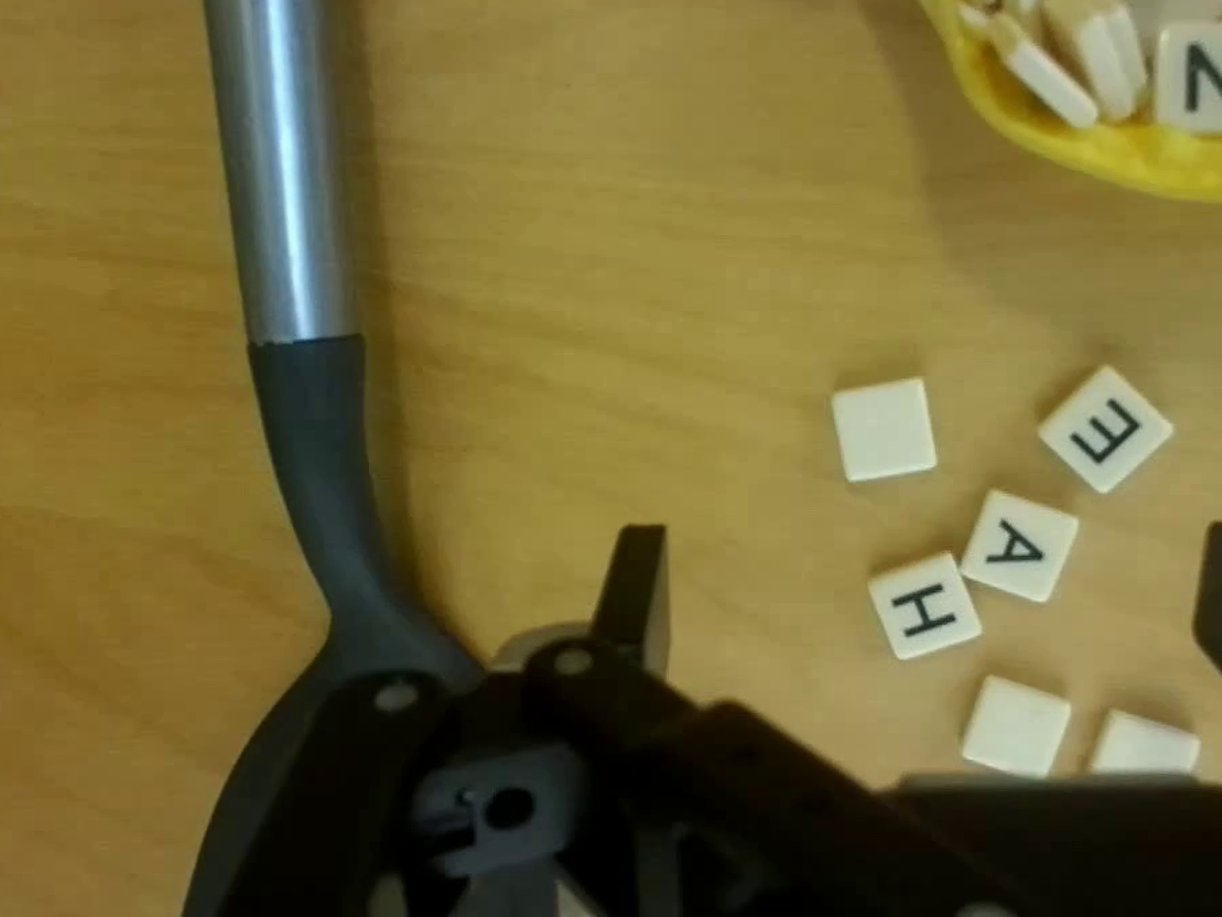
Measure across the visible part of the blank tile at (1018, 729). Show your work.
Real size ~ 1.8 cm
Endpoints: (973, 714), (1058, 744)
Apparent size = sqrt((1058 - 973)**2 + (744 - 714)**2) = 90 px
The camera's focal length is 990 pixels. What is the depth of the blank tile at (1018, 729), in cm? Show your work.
Distance = focal length * real size / apparent size = 990 * 1.8 / 90 = 19.8 cm
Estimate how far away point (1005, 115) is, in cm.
15.9
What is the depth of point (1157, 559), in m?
0.199
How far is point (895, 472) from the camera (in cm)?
20.1
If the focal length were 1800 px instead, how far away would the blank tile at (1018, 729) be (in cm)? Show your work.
Distance = focal length * real size / apparent size = 1800 * 1.8 / 90 = 36.0 cm
